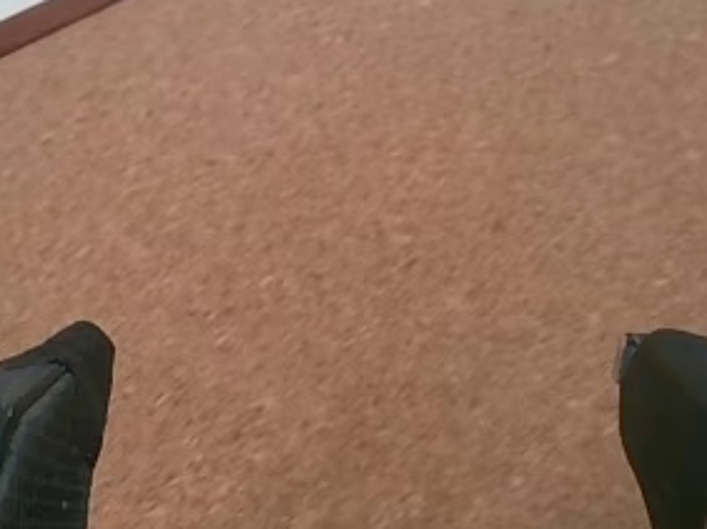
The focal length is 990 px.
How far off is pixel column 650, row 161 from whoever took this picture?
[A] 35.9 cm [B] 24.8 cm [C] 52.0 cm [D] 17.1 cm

B

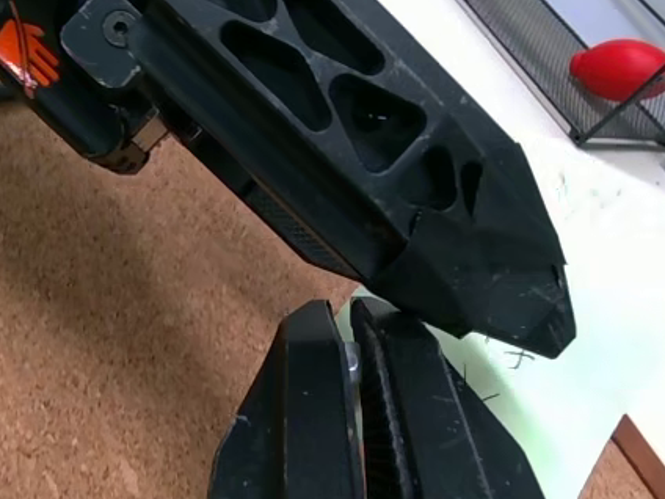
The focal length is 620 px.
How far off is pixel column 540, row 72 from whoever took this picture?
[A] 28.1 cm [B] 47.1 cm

B

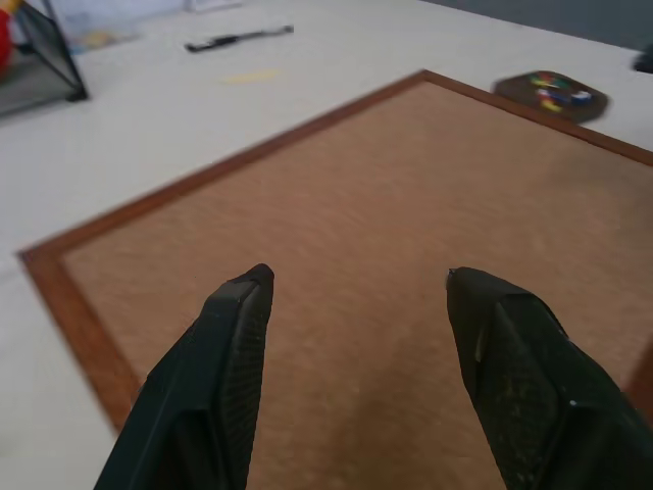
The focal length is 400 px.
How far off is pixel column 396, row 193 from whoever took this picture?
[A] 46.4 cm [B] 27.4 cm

B

